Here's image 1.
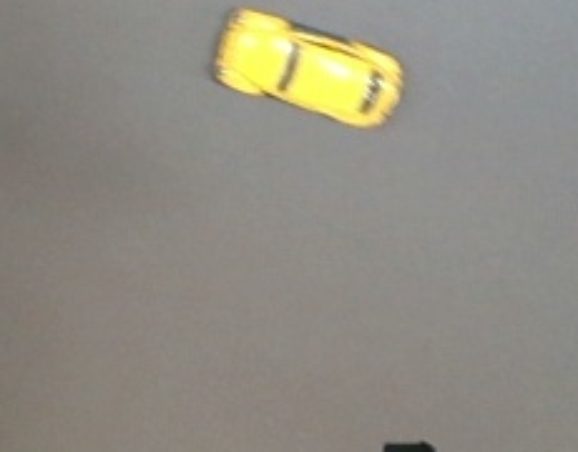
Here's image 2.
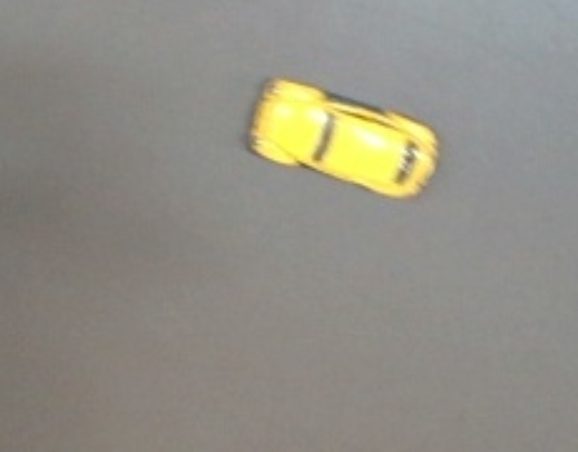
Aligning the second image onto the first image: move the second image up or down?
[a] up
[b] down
[a] up

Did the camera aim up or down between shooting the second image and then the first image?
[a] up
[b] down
[b] down

